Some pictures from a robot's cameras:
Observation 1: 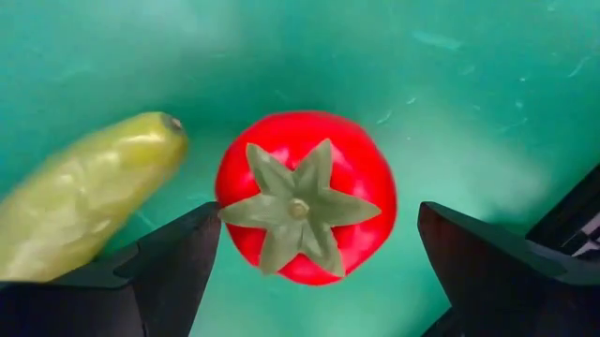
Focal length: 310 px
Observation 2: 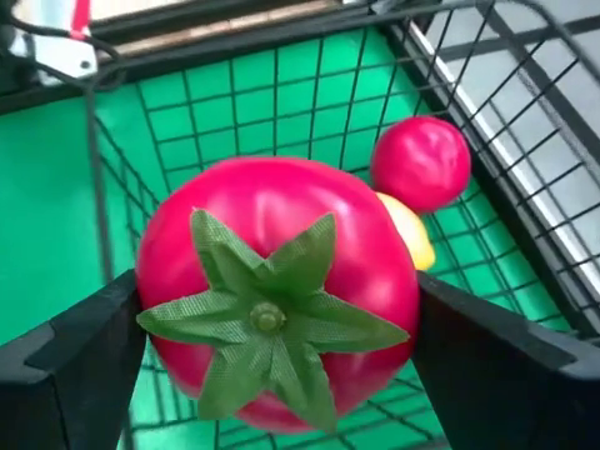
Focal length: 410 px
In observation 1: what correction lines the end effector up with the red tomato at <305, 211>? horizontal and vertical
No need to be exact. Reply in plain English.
Move 9 mm to the left and 10 mm up.
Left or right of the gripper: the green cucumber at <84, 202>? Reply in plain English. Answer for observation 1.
My answer: left.
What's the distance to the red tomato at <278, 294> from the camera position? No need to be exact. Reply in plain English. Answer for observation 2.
Around 83 mm.
